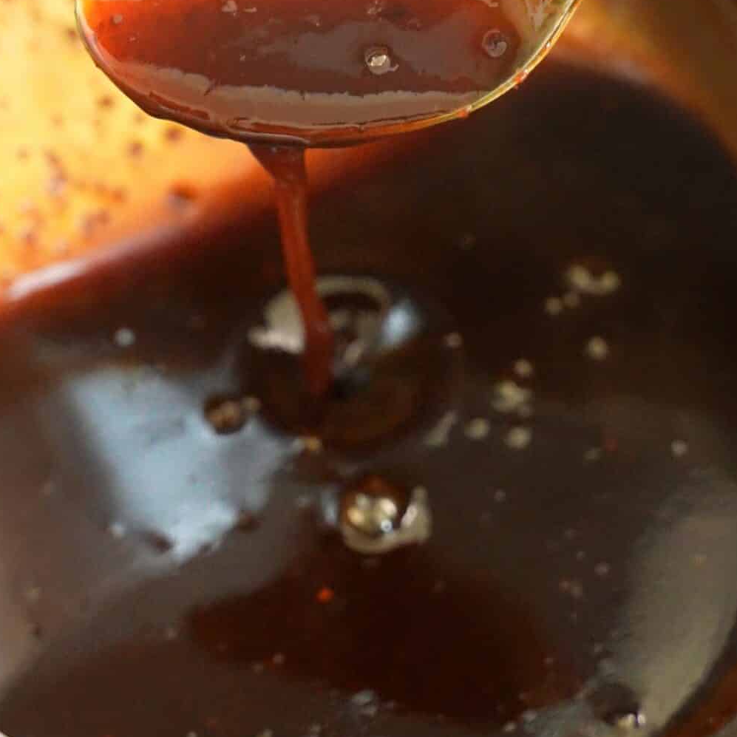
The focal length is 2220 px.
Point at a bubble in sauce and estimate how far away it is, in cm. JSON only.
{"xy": [384, 515], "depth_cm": 29.9}
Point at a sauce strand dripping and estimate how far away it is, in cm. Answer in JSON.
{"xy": [299, 258], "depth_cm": 29.9}
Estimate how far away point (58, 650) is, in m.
0.290
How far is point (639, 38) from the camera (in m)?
0.341
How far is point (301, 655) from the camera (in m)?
0.289
